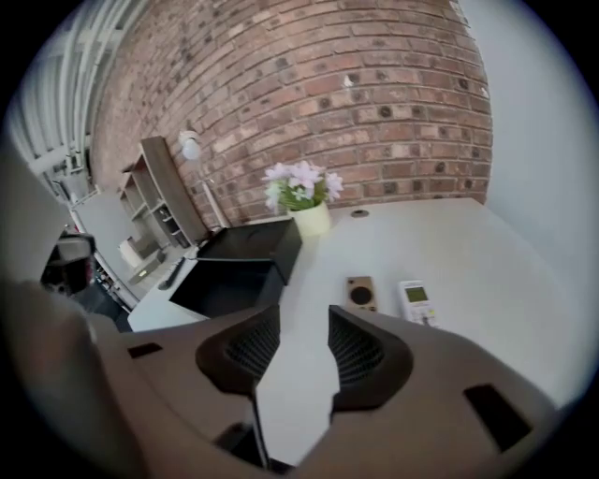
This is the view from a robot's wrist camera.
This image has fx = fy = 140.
[request] What's the depth of point (275, 252) in this frame? Measure in inches.
[reply] 9.6 inches
[request] Say which is nearer to the lens: point (380, 269) or point (238, 134).
[reply] point (380, 269)
[request] Where along the depth axis is point (284, 209), counting from the camera? Measure in inches.
[reply] 22.3 inches
